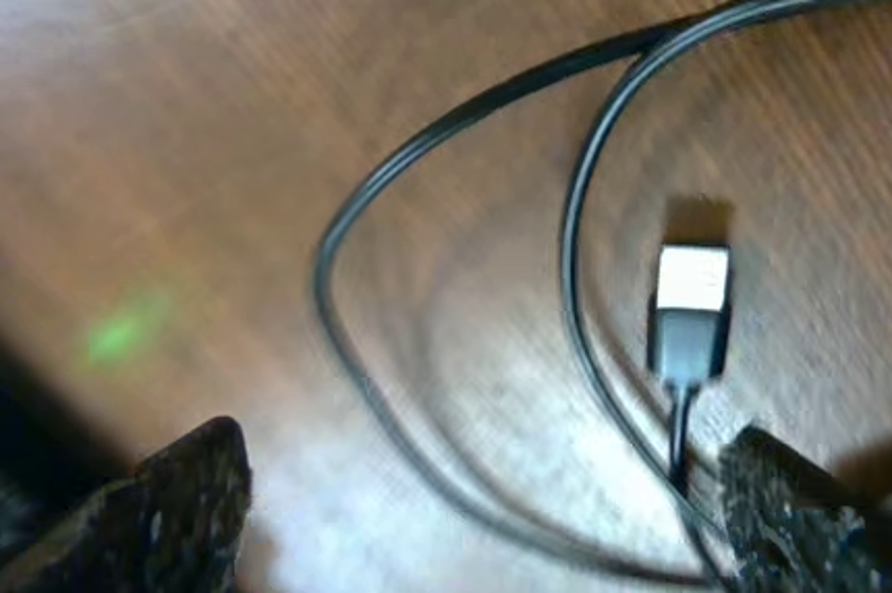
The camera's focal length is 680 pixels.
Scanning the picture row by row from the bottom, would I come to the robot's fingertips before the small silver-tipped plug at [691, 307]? Yes
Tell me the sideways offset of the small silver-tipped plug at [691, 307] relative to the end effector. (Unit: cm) 3.5 cm to the right
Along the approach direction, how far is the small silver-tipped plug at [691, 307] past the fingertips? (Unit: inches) Approx. 1.2 in
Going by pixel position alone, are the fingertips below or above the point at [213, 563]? Above
